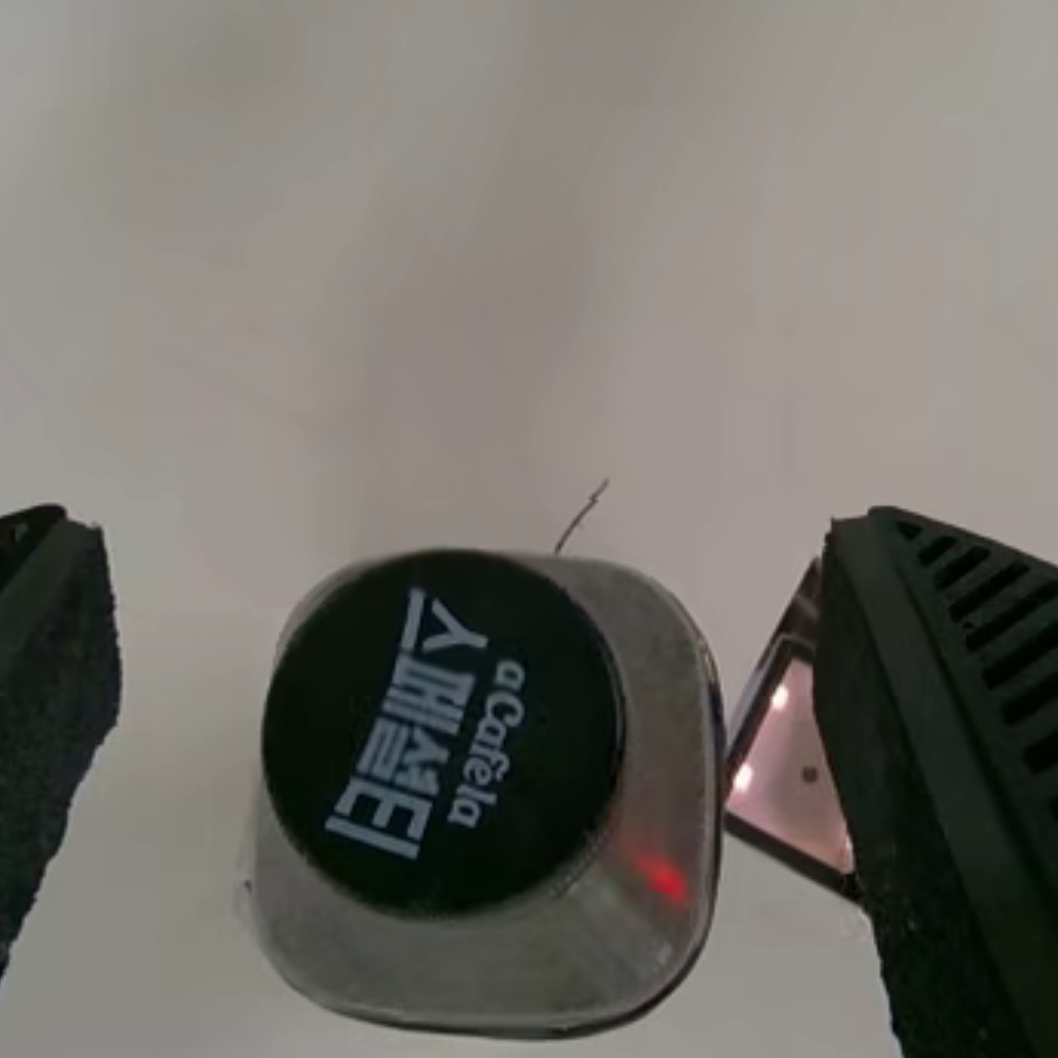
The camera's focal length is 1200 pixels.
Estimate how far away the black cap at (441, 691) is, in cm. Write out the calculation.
Actual size ≈ 3.8 cm
Opposite edges: (441, 553), (441, 915)
Apparent size = 915 − 553 = 362 px
Distance = focal length × actual size / apparent size = 1200 × 3.8 / 362 = 12.6 cm
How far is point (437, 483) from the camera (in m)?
0.311
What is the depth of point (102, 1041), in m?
0.266
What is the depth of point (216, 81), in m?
0.358
